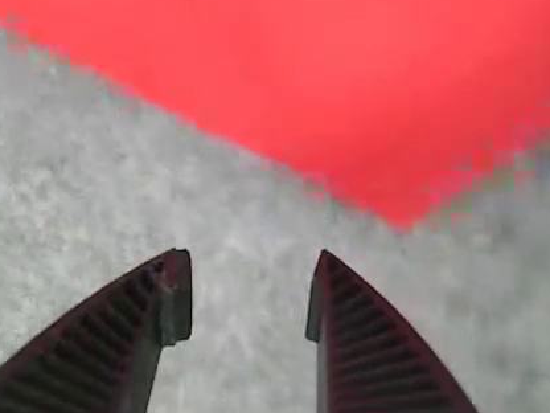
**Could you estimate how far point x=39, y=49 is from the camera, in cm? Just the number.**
14.6

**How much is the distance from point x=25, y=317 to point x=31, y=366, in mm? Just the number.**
112

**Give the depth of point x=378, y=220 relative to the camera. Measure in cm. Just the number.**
17.3

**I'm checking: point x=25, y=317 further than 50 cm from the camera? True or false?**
False.

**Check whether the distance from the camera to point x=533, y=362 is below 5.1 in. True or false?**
False.

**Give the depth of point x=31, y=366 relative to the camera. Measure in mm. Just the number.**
91

